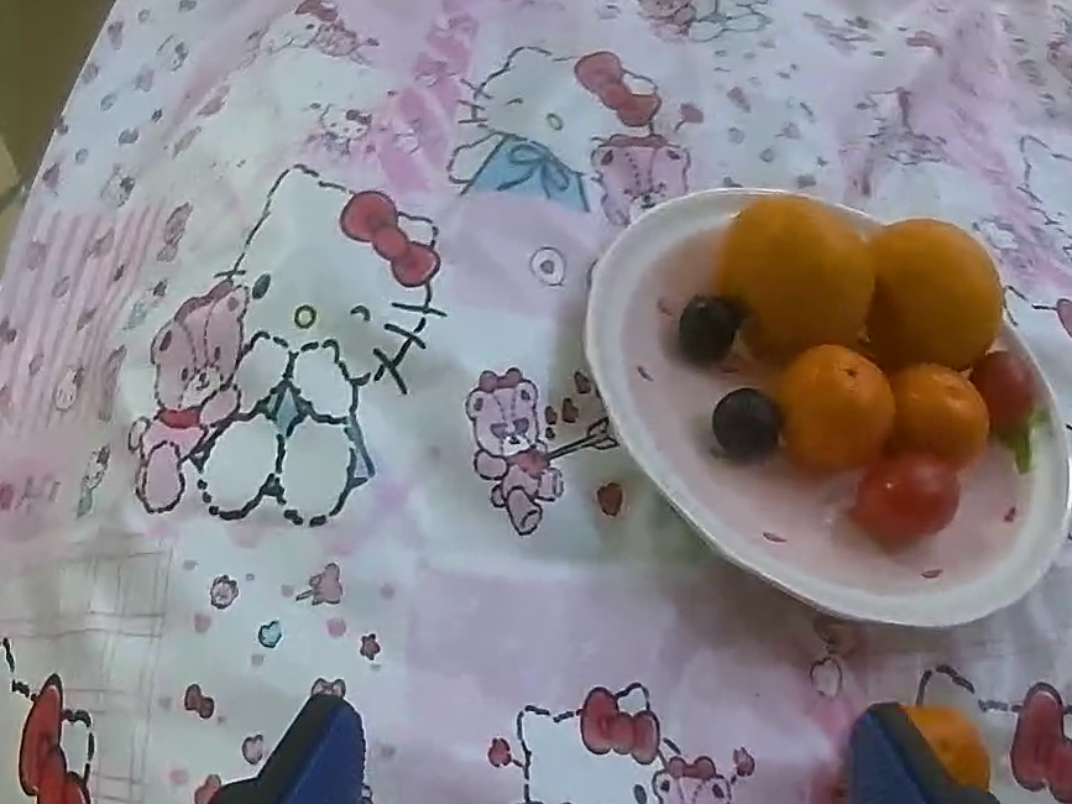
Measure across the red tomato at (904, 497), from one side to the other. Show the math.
Real span ≈ 2.9 cm
Edge pixels: (887, 458), (922, 538)
Span in pixels = √((922 − 887)² + (538 − 458)²) = 87 px
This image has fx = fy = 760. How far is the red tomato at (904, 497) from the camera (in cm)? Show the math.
Distance from the camera = focal length × real span / span in pixels = 760 × 2.9 / 87 = 25.3 cm
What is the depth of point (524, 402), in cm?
23.8
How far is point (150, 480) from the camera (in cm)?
19.8
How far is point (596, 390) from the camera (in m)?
0.230
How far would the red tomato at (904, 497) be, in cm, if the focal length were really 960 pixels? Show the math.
Distance from the camera = focal length × real span / span in pixels = 960 × 2.9 / 87 = 32.0 cm
